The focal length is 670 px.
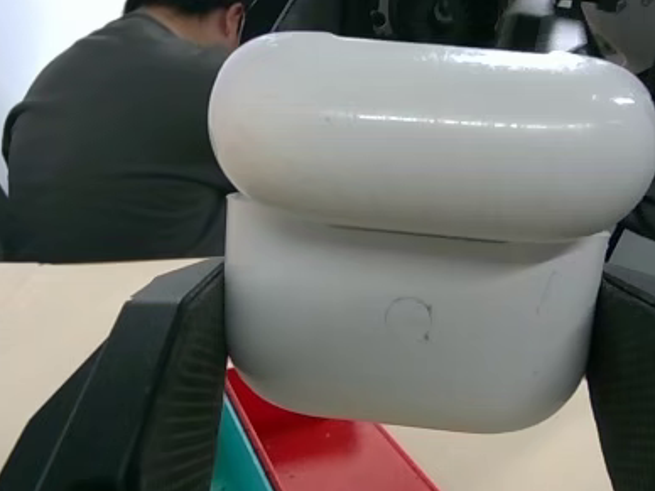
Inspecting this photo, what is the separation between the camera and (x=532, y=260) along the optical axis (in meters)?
0.084

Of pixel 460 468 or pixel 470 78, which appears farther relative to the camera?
pixel 460 468

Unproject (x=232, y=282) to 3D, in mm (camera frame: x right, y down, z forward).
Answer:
(-13, 5, 94)

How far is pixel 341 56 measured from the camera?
0.082 meters

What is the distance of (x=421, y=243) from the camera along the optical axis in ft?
0.281

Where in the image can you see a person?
[117, 135]

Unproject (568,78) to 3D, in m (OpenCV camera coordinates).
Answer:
(0.029, -0.020, 0.078)

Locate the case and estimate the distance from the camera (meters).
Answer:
[426,237], 0.085 meters

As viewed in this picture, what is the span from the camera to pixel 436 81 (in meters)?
0.078

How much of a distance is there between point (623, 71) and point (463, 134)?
25 mm

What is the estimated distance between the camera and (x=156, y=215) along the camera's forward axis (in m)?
0.920

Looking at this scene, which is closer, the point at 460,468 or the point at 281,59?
the point at 281,59

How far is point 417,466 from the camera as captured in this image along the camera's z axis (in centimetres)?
33.6

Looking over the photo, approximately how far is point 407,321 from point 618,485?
0.113 ft

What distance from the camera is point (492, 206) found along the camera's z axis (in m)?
0.077

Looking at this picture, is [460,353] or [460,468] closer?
[460,353]

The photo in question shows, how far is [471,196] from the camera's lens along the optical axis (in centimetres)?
7.6

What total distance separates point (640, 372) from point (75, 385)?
0.209ft
